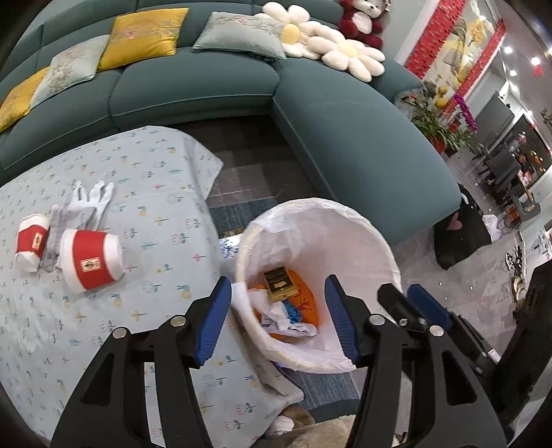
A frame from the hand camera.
| the gold box span across (inches) | 2.1 |
| foreground pick, the gold box vs the white-lined trash bin | white-lined trash bin |
| distance between the white-lined trash bin at [386, 247] and the gold box at [279, 281] (inches) | 9.0 |
